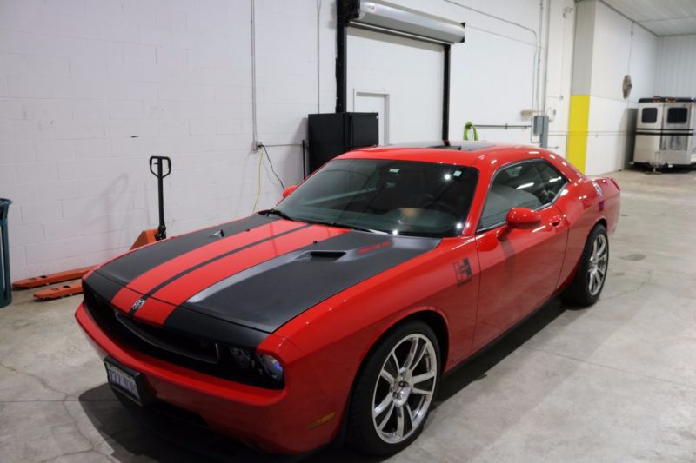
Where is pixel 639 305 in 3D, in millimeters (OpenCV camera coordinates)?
(2237, 568, 4234)

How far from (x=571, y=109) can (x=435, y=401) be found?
13.4 metres

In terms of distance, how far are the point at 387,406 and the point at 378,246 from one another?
0.71 m

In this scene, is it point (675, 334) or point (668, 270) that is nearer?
point (675, 334)

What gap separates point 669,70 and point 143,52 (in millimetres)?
19308

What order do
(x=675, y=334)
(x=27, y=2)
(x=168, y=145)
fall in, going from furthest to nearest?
(x=168, y=145) → (x=27, y=2) → (x=675, y=334)

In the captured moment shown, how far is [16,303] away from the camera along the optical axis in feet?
14.3

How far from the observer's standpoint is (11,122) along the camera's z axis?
4.62 metres

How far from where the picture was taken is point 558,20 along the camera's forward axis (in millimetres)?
12930

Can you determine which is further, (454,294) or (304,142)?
(304,142)

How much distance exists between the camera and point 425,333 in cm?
231

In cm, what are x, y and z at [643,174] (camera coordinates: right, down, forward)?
(845, -164, 1575)

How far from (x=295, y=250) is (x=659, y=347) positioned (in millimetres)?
2463

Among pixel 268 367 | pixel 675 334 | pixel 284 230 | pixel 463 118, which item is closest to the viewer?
pixel 268 367

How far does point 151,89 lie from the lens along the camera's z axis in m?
5.47

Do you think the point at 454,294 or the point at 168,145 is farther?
the point at 168,145

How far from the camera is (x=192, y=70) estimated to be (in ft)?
18.9

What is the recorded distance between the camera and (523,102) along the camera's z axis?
12.0 metres

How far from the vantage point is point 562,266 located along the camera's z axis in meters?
3.52

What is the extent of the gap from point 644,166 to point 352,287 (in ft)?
58.0

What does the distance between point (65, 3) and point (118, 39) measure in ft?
1.71

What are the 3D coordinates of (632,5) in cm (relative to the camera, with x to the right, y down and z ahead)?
(743, -590, 1436)

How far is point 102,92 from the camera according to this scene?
5.12 m
